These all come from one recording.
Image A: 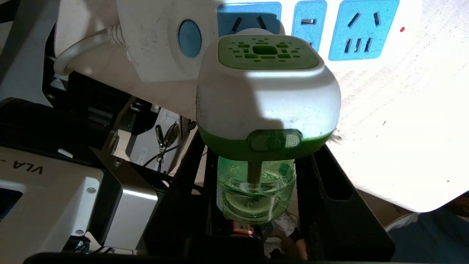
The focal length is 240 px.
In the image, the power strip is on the right.
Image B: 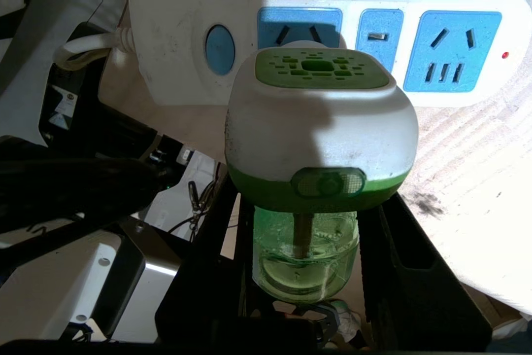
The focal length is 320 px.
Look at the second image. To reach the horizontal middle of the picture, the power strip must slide left.
